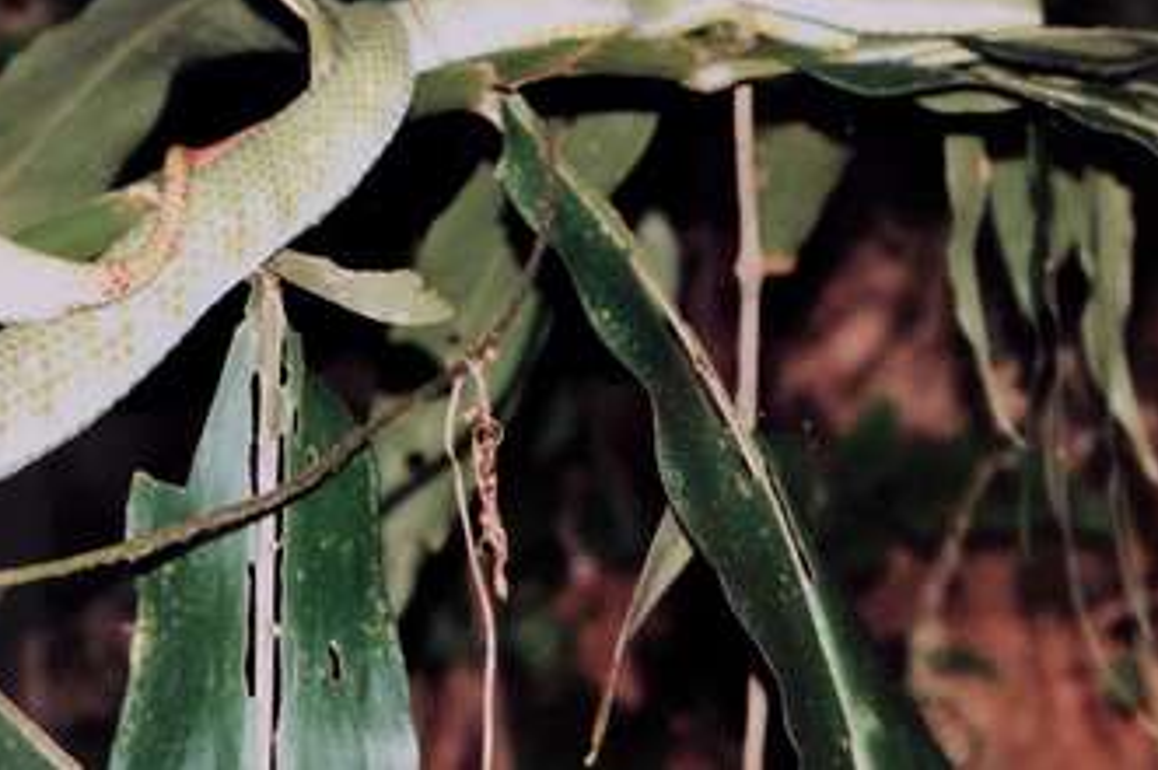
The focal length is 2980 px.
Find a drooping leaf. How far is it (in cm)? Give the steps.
Location: (718, 484)
Endpoints: (509, 106), (886, 764)
Size in pixels = sqrt((886 - 509)^2 + (764 - 106)^2) = 758 px
Physical size: about 11.7 cm
Distance from the camera = focal length * physical size / size in pixels = 2980 * 11.7 / 758 = 46.0 cm
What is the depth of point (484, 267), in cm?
60.5
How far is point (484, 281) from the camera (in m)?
0.601
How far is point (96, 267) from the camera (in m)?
0.435
